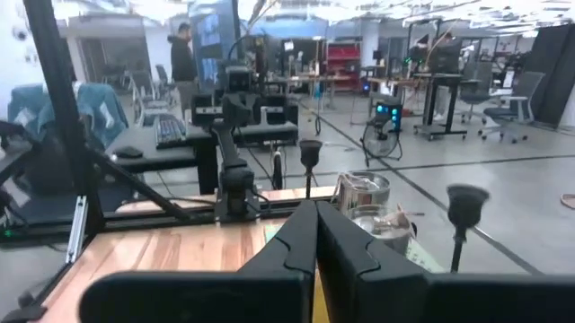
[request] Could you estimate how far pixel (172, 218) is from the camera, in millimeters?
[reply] Looking through the camera, pixel (172, 218) is about 788 millimeters away.
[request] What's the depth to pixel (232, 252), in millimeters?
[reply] The estimated depth of pixel (232, 252) from the camera is 674 millimeters.
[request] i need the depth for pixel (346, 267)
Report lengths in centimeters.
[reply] Pixel (346, 267) lies at roughly 6.6 centimeters from the camera.
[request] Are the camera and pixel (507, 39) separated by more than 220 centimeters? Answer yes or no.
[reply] yes
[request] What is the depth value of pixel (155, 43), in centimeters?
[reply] Seen from the camera, pixel (155, 43) lies at a depth of 402.5 centimeters.
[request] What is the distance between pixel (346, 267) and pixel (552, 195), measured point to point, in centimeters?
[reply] Pixel (346, 267) and pixel (552, 195) sit about 383.0 centimeters from each other.
